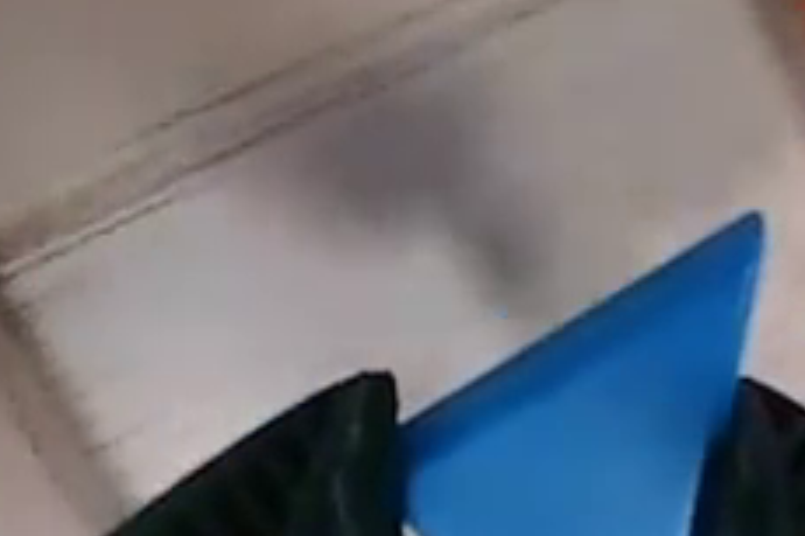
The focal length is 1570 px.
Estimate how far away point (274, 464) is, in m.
0.108
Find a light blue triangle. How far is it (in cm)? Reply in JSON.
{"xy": [558, 467], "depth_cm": 11.6}
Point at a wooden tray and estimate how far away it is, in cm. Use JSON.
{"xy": [341, 19], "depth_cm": 12.9}
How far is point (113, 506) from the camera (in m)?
0.139
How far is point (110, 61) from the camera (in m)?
0.129
